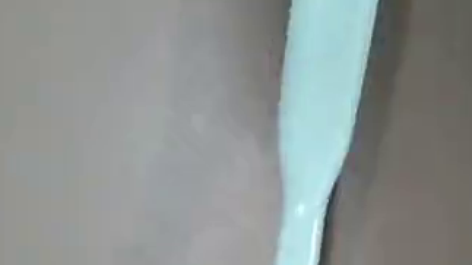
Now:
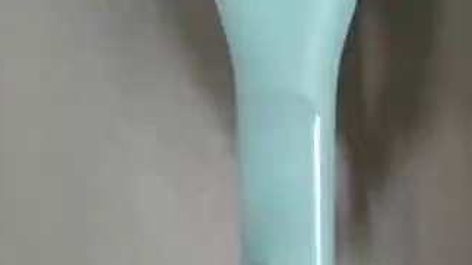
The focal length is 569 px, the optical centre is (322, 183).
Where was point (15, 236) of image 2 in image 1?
[106, 245]
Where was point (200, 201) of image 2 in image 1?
[227, 236]
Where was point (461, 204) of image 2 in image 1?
[378, 254]
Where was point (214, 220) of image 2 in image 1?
[233, 248]
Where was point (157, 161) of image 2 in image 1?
[206, 210]
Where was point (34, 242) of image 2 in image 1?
[117, 250]
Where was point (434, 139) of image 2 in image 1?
[367, 216]
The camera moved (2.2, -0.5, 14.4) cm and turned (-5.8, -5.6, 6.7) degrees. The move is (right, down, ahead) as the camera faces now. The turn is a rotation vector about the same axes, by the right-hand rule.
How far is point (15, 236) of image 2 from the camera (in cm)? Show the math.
Match in image 1: (106, 245)
Lens distortion: small
With the camera's turn undone = (106, 245) rotated by (5.8, 5.6, -6.7) degrees = (174, 207)
Parallax in x = 174 - 15 = 159 px
Pixels from centre = 174 - 322 = -148 px
Depth = (focal length · move right - pixels from centre · move ahead) / parallax = (569 · 2.2 - (-148) · 14.4) / 159 = (1251.8 - (-2131.2)) / 159 = 3383 / 159 = 21.3 cm
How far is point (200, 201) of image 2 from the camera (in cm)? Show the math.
Match in image 1: (227, 236)
Lens distortion: small
With the camera's turn undone = (227, 236) rotated by (5.8, 5.6, -6.7) degrees = (287, 185)
Parallax in x = 287 - 200 = 87 px
Pixels from centre = 287 - 322 = -35 px
Depth = (focal length · move right - pixels from centre · move ahead) / parallax = (569 · 2.2 - (-35) · 14.4) / 87 = (1251.8 - (-504)) / 87 = 1755.8 / 87 = 20.2 cm
